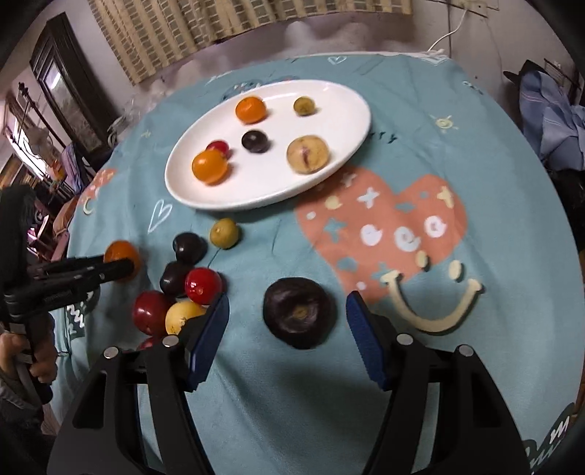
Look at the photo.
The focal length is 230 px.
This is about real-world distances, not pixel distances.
What's the distance between pixel (169,172) and pixel (436,212)? Round it.
Answer: 29 cm
How far back from the lens is pixel (141,230)? Round it.
Answer: 25 cm
Pixel (276,425) and pixel (184,223): distance? Round it.
Answer: 22 cm
depth from camera for pixel (245,353)
Round it.
Answer: 15 cm
Give the depth of pixel (184,223) relative to the camera. Round it.
Answer: 23 cm
